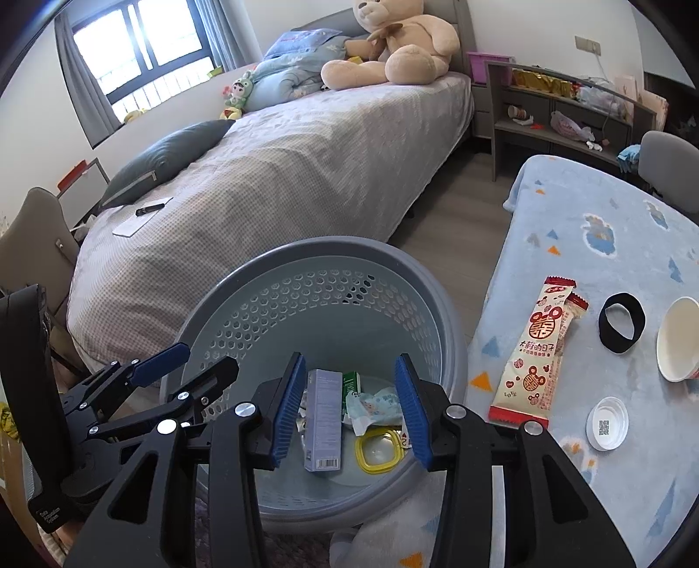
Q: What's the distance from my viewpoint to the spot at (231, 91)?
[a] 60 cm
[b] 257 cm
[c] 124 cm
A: c
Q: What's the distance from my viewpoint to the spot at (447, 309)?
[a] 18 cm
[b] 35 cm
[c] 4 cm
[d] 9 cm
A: a
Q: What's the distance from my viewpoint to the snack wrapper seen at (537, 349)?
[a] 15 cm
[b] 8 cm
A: a
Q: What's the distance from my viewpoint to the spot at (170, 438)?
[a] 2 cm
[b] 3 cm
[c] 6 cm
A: c
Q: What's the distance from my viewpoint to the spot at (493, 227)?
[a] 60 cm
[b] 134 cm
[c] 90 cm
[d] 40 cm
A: c
